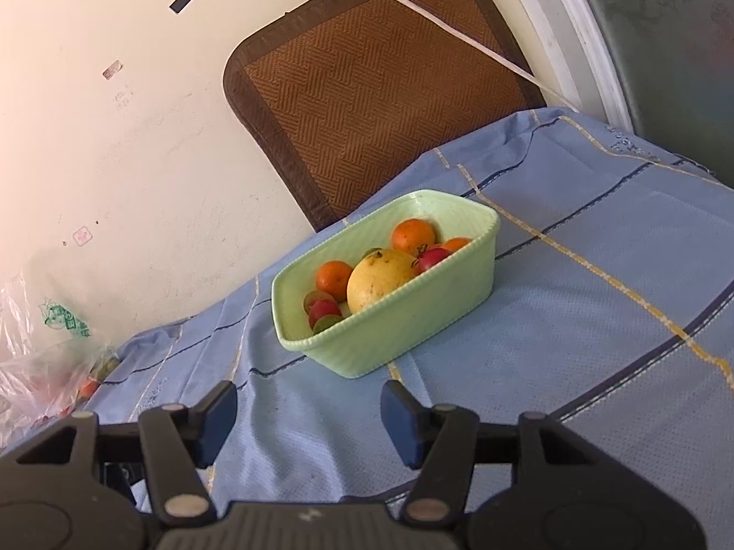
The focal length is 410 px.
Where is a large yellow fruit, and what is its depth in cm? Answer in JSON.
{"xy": [381, 271], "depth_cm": 27.8}
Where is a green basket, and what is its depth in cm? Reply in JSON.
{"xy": [445, 293], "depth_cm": 25.8}
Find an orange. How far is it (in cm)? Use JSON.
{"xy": [333, 276], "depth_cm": 38.5}
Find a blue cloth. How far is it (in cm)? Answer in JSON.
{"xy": [558, 340], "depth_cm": 20.9}
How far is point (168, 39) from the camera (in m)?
0.465
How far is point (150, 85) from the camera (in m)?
0.494
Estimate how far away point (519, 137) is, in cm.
46.2
